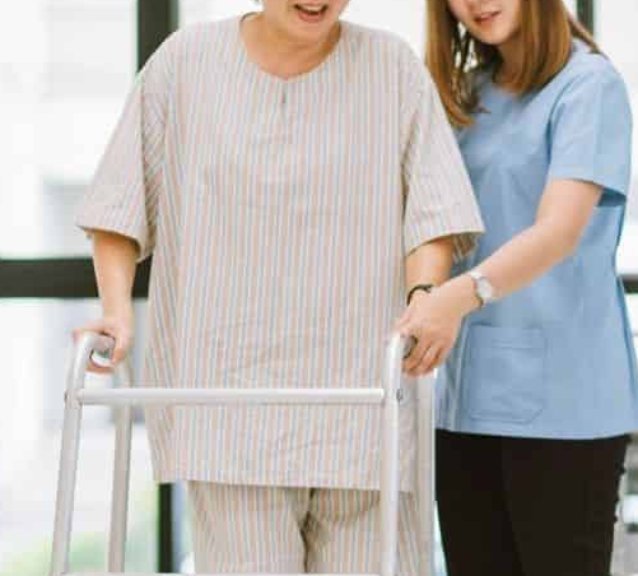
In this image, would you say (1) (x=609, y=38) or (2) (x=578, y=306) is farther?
(1) (x=609, y=38)

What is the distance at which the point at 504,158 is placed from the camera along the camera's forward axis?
5.70 m

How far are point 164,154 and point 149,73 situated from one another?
0.36ft

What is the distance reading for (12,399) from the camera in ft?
32.1

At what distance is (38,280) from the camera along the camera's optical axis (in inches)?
375

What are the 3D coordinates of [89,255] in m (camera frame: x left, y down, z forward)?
(0.51, -0.07, 9.52)

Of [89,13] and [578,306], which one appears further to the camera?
[89,13]

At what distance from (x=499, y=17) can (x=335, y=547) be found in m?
0.75

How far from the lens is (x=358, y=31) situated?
558 cm

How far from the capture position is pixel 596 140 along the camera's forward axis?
218 inches

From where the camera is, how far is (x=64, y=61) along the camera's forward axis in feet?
32.0

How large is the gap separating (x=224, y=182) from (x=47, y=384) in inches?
171

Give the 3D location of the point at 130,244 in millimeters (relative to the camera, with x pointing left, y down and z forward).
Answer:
(245, -57, 5537)

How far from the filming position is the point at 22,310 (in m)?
9.65

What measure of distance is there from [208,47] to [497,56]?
50 centimetres

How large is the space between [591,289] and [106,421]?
157 inches

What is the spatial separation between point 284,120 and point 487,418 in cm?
51

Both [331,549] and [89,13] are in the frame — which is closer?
[331,549]

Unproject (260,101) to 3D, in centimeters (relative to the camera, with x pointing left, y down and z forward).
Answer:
(8, -24, 547)

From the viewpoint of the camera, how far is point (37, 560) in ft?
32.0

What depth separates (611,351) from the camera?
573cm
